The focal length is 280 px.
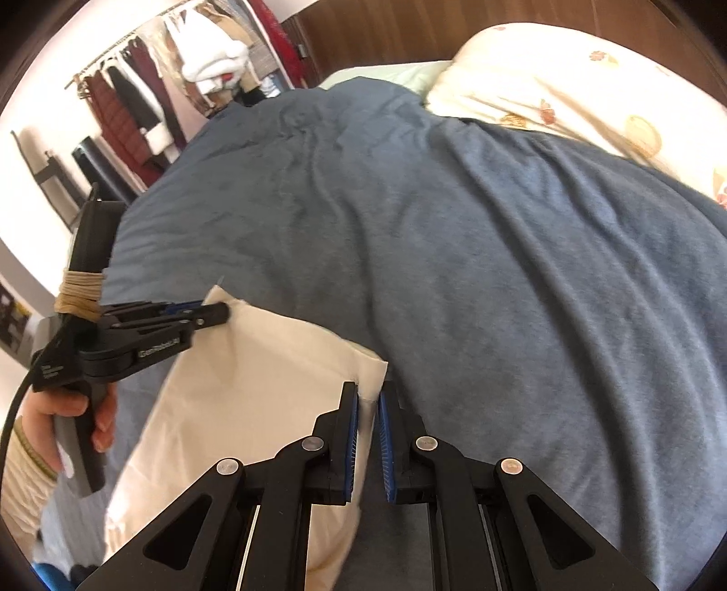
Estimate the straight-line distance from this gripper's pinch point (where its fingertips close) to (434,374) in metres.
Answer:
0.06

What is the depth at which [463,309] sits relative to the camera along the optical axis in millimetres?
183

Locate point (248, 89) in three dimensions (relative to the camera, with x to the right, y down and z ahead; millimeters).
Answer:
(-516, -976, 852)

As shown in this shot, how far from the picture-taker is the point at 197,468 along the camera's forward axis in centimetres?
17.0

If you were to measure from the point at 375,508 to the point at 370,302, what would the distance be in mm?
143

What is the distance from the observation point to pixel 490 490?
5.8cm

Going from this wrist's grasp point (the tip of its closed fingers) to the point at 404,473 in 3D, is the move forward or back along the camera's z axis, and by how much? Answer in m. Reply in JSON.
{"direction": "back", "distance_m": 0.063}

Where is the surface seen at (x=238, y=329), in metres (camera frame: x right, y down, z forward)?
(-0.101, 0.013, 0.206)

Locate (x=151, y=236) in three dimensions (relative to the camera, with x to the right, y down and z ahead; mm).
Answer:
(-484, -173, 477)

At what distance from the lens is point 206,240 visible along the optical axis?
358mm

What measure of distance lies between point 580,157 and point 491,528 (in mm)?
309

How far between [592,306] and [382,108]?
0.41 meters

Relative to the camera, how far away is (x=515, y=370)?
0.15 metres

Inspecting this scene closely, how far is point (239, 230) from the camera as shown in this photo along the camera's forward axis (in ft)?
1.11

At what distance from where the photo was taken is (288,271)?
256 millimetres

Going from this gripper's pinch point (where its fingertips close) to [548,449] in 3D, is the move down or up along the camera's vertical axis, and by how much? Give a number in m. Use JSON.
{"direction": "down", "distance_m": 0.039}

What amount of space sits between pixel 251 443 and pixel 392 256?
7.08 inches

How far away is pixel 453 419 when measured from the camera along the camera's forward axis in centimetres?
14.8

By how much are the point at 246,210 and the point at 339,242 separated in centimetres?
20.4

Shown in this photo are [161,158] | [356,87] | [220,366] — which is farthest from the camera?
[161,158]

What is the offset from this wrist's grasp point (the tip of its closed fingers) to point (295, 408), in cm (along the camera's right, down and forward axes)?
(-4.7, 2.5, 4.1)

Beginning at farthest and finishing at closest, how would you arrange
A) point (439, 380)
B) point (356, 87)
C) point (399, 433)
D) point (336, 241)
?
point (356, 87) → point (336, 241) → point (439, 380) → point (399, 433)

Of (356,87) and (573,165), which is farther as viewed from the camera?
(356,87)

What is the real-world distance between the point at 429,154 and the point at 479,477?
0.33 metres

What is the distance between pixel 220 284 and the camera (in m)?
0.28

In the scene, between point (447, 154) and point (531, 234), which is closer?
point (531, 234)

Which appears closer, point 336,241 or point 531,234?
point 531,234
